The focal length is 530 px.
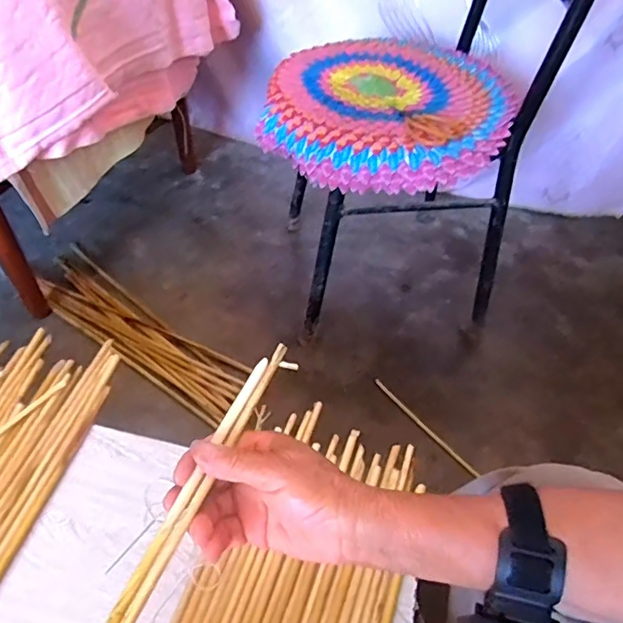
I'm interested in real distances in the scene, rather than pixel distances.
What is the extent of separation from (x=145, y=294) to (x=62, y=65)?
1.525ft

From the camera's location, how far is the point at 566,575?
302 millimetres

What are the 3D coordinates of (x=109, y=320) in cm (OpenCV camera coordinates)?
(-37.7, 1.8, 98.3)

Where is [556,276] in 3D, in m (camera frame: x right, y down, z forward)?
(0.522, -0.075, 1.127)

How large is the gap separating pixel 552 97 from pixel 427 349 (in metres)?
0.604

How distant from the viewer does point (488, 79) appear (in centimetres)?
82.5

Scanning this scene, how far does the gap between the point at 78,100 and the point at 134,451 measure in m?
0.501

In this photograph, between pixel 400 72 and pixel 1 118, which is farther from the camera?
pixel 400 72

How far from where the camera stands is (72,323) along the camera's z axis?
38.88 inches

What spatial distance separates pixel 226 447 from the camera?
343 millimetres

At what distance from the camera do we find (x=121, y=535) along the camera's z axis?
46.4 centimetres

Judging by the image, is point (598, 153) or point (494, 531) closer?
point (494, 531)

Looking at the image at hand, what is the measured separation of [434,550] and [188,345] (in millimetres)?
720

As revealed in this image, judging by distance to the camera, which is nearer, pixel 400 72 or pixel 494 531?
pixel 494 531

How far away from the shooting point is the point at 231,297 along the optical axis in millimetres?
1055

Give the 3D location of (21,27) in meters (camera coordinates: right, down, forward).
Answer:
(-0.359, -0.351, 0.653)

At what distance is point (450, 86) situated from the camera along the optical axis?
2.683 ft

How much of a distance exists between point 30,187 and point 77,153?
0.112 m

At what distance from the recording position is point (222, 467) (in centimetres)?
33.0

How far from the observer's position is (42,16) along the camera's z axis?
666 millimetres

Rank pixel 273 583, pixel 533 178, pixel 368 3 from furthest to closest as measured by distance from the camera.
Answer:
pixel 533 178 > pixel 368 3 > pixel 273 583

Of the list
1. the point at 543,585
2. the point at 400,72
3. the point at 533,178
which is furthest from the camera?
the point at 533,178

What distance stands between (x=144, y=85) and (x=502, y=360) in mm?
793
